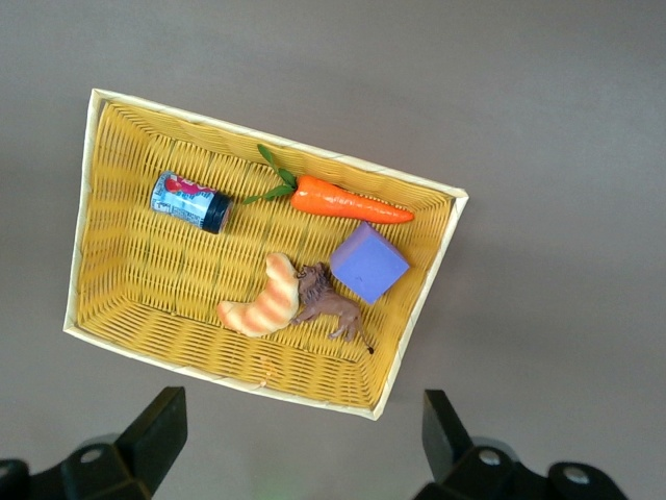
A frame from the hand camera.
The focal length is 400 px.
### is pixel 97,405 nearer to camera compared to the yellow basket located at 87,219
No

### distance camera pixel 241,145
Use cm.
42.2 centimeters

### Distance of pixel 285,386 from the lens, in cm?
48.5 centimeters

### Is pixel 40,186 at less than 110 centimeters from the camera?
Yes

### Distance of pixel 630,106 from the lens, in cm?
45.3 centimeters

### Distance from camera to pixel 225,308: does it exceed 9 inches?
Yes

